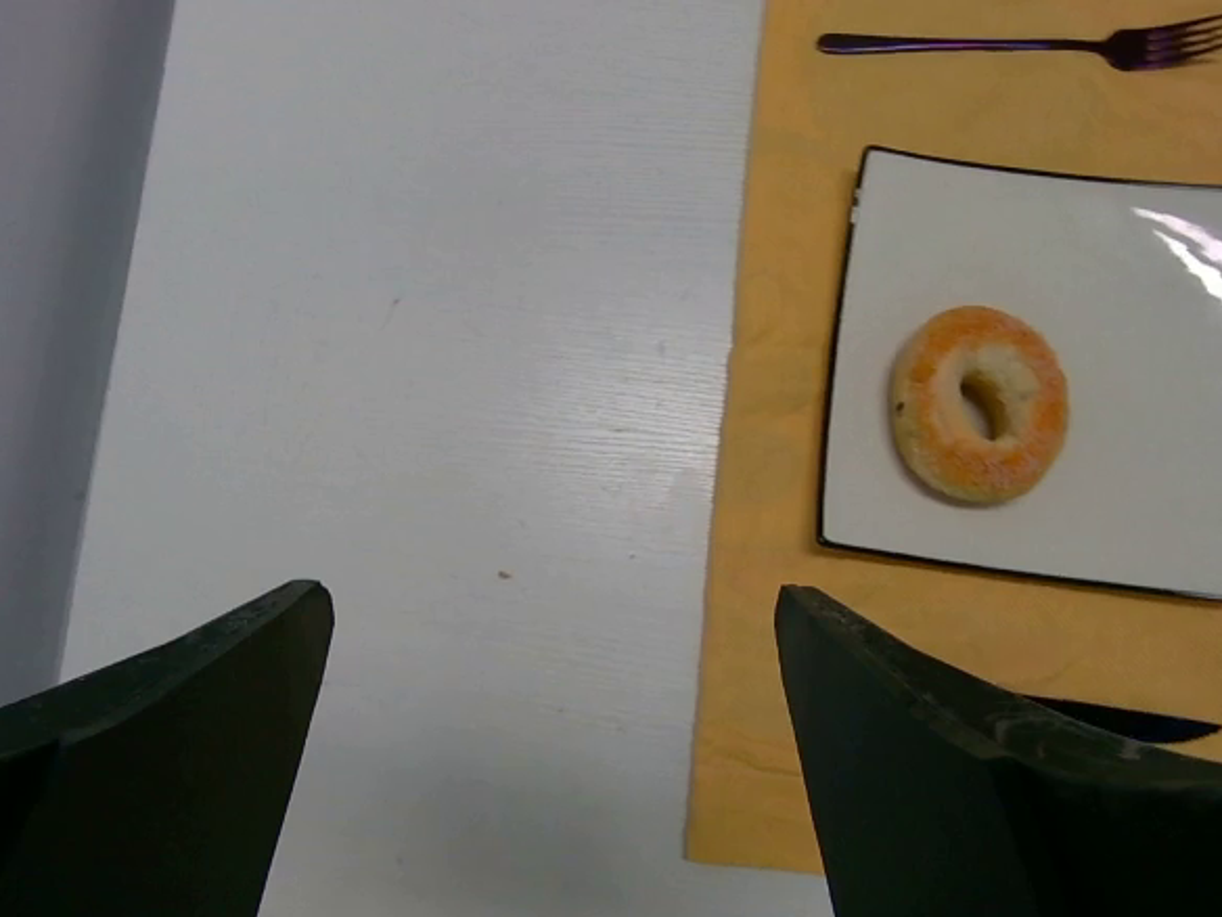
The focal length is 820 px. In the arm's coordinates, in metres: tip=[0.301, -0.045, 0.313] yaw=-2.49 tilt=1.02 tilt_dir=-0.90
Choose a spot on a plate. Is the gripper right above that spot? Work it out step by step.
Plate: at (1135, 277)
Spot straight below the gripper: (594, 614)
Gap right in the picture ≈ 0.287 m
Gap up in the picture ≈ 0.176 m
Picture right, in the arm's axes = (cos(yaw), sin(yaw)) = (cos(-2.49), sin(-2.49)) = (-0.795, -0.606)
Picture up, in the arm's axes = (-sin(yaw), cos(yaw)) = (0.606, -0.795)
Move = gap right × picture right + gap up × picture up = 0.287 × (-0.795, -0.606) + 0.176 × (0.606, -0.795) = (-0.122, -0.314) m
Goal = tip + move = (0.301, -0.045) + (-0.122, -0.314) = (0.179, -0.359) m
Length of the move = √((-0.122)² + (-0.314)²) = 0.337 m
Lined up (within 0.02 m)? 0.337 ≥ 0.02, so no
